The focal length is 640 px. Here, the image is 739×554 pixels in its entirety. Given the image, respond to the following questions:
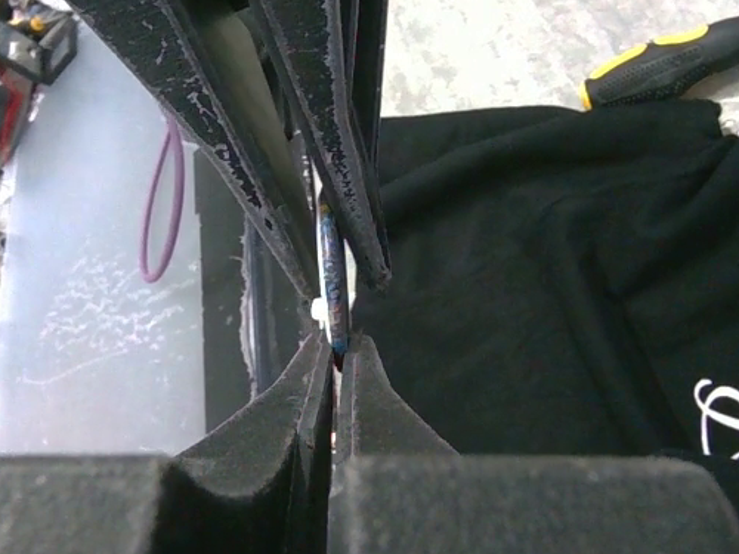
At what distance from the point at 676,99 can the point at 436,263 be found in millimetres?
147

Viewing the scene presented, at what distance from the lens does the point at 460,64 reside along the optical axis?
1.332 feet

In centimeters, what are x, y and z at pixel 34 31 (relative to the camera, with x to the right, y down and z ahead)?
(-47.9, -35.0, 90.1)

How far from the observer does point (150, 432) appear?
1.654 feet

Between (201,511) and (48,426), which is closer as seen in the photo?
(201,511)

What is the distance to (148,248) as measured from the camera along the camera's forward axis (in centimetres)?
57.7

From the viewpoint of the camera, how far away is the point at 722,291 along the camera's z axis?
271mm

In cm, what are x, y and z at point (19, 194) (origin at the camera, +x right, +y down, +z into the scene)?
(-44.6, -10.5, 80.8)

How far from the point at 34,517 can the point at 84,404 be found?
1.992ft

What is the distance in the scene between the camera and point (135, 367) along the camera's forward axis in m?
0.54

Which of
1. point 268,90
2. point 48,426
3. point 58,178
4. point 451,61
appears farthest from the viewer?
point 58,178

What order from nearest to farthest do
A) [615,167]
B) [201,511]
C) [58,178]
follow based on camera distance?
[201,511] < [615,167] < [58,178]

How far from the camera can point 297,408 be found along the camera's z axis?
0.315 ft

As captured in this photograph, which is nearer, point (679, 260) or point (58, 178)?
point (679, 260)

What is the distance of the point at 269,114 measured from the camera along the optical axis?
12.8 centimetres

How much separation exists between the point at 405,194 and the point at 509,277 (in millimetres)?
79

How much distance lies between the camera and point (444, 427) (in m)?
0.34

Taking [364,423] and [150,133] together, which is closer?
[364,423]

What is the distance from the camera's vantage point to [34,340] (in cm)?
67.5

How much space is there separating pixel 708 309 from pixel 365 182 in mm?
204

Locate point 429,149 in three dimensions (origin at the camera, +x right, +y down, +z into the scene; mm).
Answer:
(36, -77, 387)

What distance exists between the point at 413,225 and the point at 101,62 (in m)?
0.56
